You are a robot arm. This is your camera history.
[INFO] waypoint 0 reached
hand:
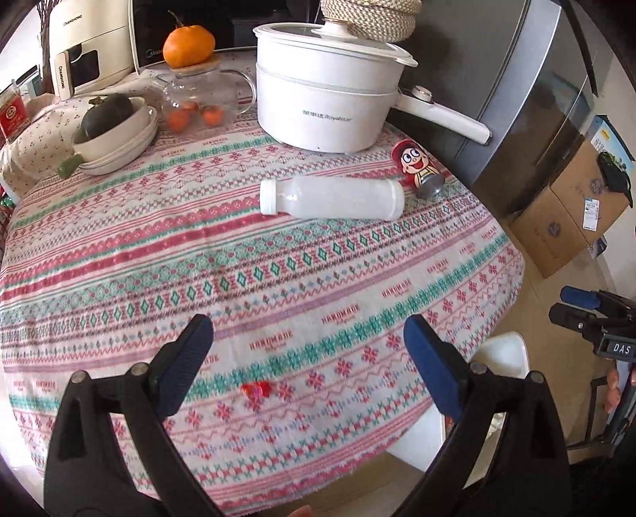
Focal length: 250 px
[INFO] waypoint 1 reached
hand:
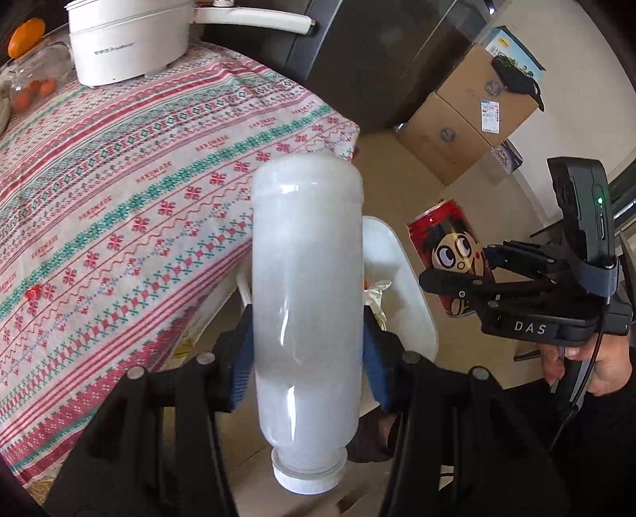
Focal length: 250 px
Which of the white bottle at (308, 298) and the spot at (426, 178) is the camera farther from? The spot at (426, 178) sits farther back.
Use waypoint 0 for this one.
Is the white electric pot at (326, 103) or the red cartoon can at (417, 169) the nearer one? The white electric pot, I think.
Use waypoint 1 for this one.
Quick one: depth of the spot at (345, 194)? Depth: 10.1 cm.
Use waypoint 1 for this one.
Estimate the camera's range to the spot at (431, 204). Around 84.2 cm.
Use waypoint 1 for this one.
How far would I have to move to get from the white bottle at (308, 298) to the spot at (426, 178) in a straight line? Around 101.3 cm.
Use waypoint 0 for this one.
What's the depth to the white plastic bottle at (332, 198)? It's about 25.8 cm away.
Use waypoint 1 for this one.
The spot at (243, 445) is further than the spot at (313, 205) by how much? Close to 26.1 cm.
